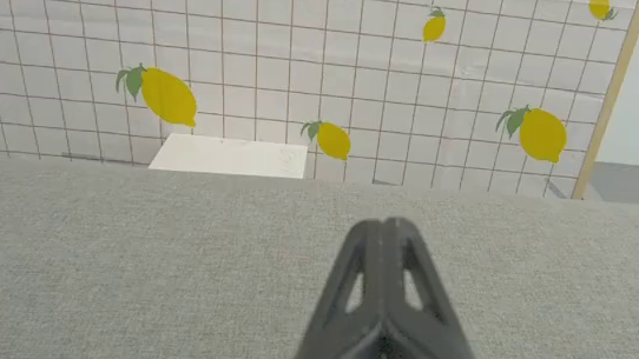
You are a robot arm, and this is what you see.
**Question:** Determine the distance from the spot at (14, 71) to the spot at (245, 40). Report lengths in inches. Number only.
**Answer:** 14.2

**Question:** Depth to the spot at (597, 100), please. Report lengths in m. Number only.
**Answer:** 0.883

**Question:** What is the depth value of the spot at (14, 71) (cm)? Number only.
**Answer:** 91.0

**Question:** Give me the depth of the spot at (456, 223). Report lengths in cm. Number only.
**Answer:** 37.8

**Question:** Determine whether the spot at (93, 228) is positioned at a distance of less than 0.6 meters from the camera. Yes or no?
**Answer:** Yes

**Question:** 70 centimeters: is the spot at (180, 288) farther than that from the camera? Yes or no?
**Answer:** No

